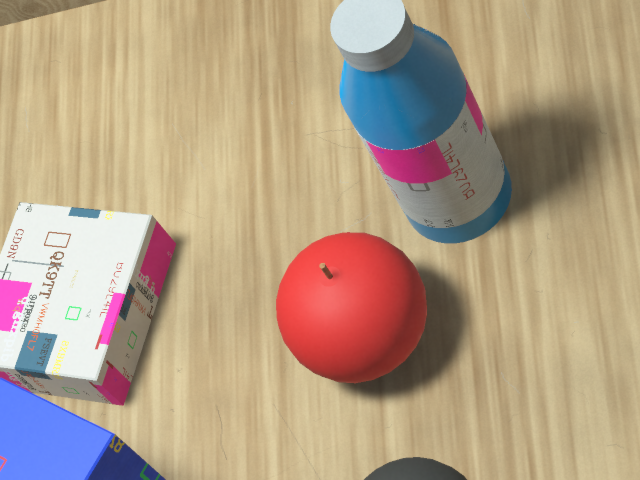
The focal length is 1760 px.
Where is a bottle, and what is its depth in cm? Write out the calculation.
Location: (419, 121)
Edge pixels: (363, 142), (470, 88)
Apparent size = √((470 - 363)² + (142 - 88)²) = 120 px
Real size ≈ 4.9 cm
Distance = focal length × real size / apparent size = 1760 × 4.9 / 120 = 71.9 cm
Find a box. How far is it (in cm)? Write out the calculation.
Location: (78, 298)
Edge pixels: (66, 397), (93, 209)
Apparent size = √((93 - 66)² + (397 - 209)²) = 190 px
Real size ≈ 8.7 cm
Distance = focal length × real size / apparent size = 1760 × 8.7 / 190 = 80.6 cm
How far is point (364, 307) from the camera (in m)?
0.716
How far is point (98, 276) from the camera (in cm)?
79.5
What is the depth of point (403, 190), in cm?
74.6
